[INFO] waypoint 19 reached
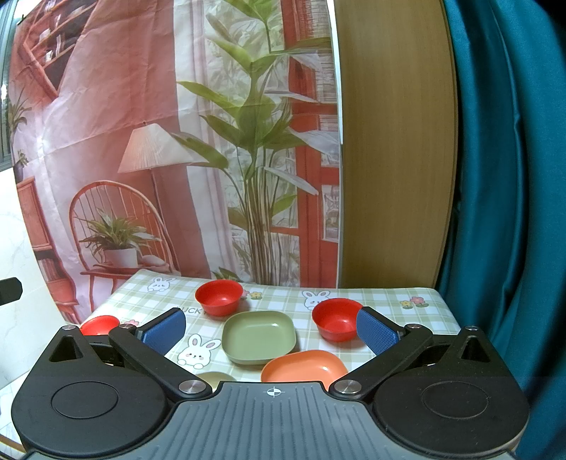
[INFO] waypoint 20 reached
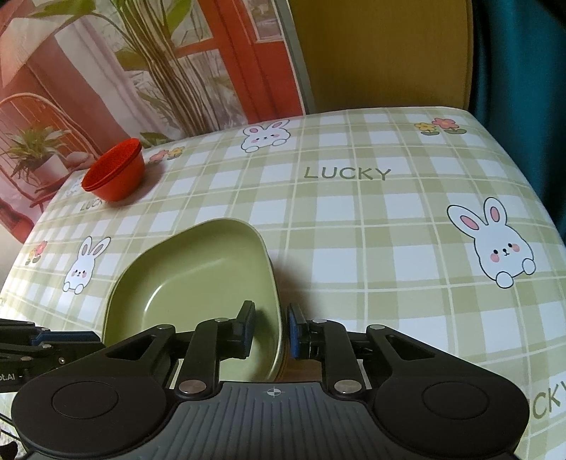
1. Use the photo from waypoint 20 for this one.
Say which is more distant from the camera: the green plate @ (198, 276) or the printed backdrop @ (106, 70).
the printed backdrop
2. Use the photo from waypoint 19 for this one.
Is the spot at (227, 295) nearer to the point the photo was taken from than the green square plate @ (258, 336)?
no
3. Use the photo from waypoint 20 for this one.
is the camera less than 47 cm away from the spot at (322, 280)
yes
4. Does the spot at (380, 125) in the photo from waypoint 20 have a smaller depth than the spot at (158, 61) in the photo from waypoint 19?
yes
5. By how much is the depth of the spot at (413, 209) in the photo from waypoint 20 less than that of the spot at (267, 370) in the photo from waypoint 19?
21.3 cm
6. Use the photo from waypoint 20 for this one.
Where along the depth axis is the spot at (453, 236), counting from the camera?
19.4 cm
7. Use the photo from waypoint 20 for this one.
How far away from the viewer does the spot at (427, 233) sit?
20.5 cm
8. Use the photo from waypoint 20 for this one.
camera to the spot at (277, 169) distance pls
30.7 cm
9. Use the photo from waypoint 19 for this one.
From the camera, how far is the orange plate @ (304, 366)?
45.5 cm
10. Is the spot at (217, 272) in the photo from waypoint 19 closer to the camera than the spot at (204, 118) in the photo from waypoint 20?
no
